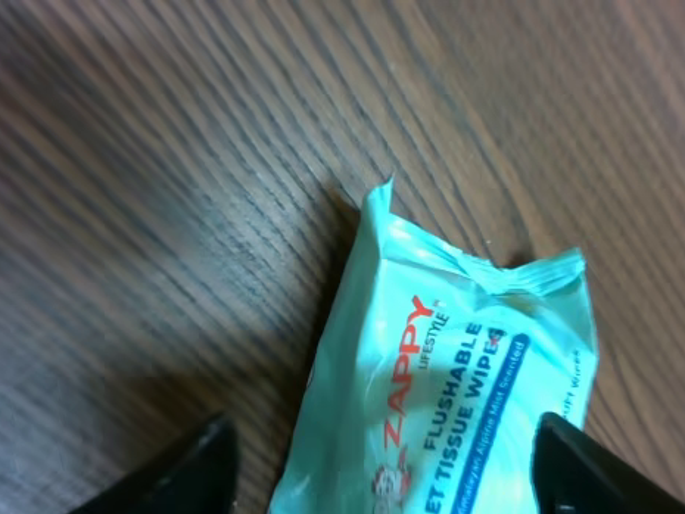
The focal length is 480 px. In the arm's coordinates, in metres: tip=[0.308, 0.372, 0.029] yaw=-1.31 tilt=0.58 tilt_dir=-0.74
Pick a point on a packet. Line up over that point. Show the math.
Packet: at (457, 352)
Where the gripper would land: (358, 417)
Error right in the picture: about 0.022 m
Error up in the picture: about 0.013 m
Picture right, in the arm's axes = (cos(yaw), sin(yaw)) = (cos(-1.31), sin(-1.31)) = (0.258, -0.966)
Picture up, in the arm's axes = (-sin(yaw), cos(yaw)) = (0.966, 0.258)
Move = error right * picture right + error up * picture up = 0.022 * (0.258, -0.966) + 0.013 * (0.966, 0.258) = (0.018, -0.018) m
Goal = tip + move = (0.308, 0.372) + (0.018, -0.018) = (0.326, 0.354) m
Length of the move = sqrt(0.018^2 + (-0.018)^2) = 0.025 m
Lined up to begin with (within 0.02 m)? 0.025 >= 0.02, so no
